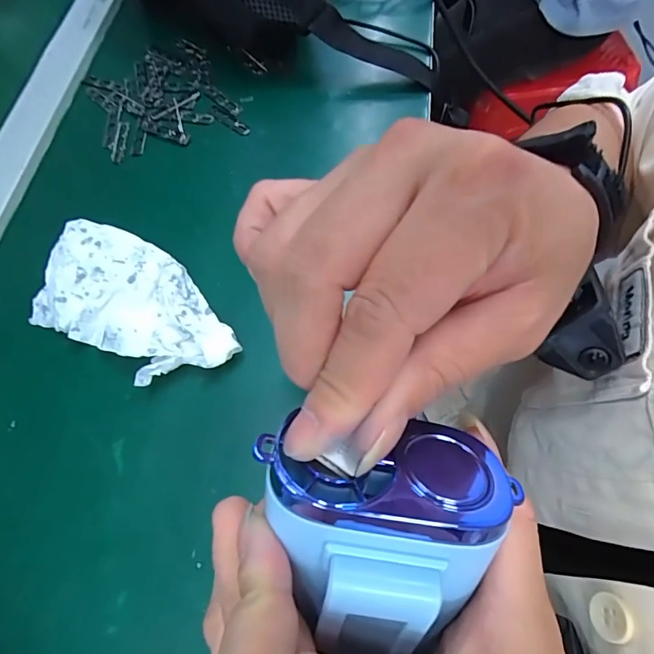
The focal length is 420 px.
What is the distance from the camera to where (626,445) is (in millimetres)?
162

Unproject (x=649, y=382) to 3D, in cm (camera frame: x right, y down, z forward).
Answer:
(12.2, 2.1, 15.8)

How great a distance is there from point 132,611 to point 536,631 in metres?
0.181

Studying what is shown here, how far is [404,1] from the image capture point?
15.45 inches

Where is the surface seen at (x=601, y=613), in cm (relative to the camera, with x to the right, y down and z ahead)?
(9.9, 10.4, 15.0)

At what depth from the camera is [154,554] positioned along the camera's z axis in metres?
0.207

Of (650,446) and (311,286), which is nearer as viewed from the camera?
(311,286)

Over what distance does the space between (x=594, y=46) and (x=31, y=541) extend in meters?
0.958

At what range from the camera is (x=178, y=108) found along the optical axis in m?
0.333

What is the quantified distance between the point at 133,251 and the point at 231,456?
5.96 inches

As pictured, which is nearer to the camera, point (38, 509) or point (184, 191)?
point (38, 509)

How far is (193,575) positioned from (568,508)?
178 mm

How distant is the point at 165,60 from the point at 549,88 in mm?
647

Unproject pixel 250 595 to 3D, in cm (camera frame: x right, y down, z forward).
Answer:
(-1.8, 6.5, 10.0)

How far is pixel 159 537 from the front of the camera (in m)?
0.210

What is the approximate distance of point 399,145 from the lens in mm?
107

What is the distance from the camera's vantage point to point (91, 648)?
192 mm

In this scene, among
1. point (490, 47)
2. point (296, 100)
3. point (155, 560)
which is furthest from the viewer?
point (490, 47)

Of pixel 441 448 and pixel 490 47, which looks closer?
pixel 441 448

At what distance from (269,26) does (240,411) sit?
0.285m

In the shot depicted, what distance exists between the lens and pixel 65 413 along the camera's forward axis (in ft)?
0.777

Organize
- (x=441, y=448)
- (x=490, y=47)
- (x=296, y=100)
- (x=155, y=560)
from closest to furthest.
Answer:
(x=441, y=448) < (x=155, y=560) < (x=296, y=100) < (x=490, y=47)

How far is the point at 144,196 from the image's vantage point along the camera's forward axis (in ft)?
0.996
